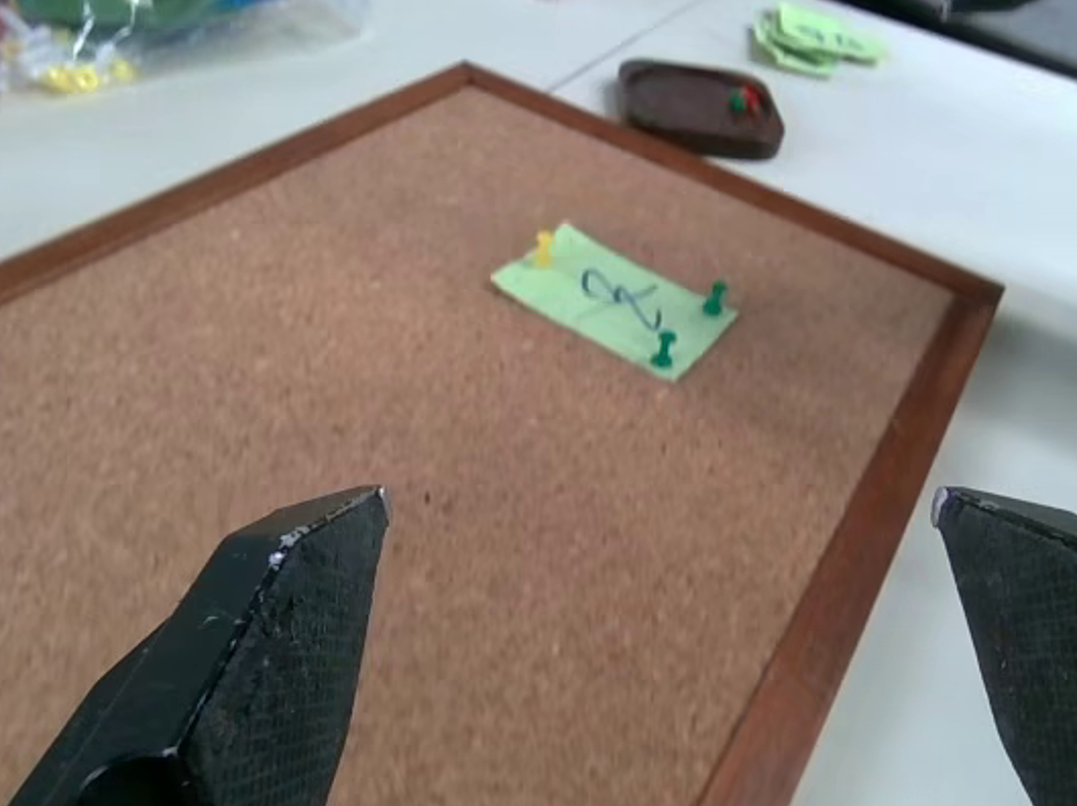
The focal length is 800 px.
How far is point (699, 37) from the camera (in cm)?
53.5
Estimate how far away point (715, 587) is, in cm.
22.0
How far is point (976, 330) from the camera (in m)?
0.323
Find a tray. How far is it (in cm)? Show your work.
Pixel: (701, 106)
Opposite edges: (616, 96), (783, 124)
Size in the image = sqrt((783 - 616)^2 + (124 - 96)^2) = 169 px
Actual size ≈ 9.2 cm
Depth = focal length * actual size / size in the image = 800 * 9.2 / 169 = 43.6 cm
